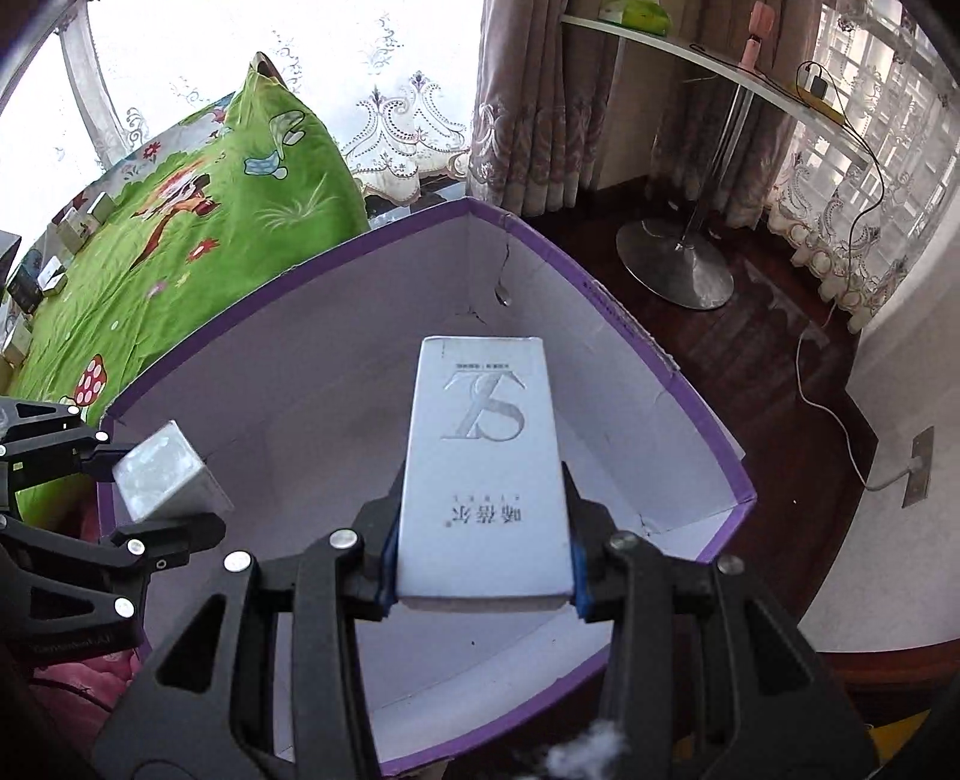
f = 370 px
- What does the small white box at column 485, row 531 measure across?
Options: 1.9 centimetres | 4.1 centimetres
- 4.1 centimetres
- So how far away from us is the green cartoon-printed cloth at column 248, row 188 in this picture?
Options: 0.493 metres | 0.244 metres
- 0.244 metres
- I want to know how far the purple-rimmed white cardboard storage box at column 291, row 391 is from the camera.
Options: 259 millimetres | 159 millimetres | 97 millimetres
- 259 millimetres
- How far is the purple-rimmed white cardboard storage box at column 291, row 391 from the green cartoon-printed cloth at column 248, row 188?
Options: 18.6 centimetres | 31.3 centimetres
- 18.6 centimetres
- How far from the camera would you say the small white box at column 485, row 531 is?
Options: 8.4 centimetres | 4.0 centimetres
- 8.4 centimetres
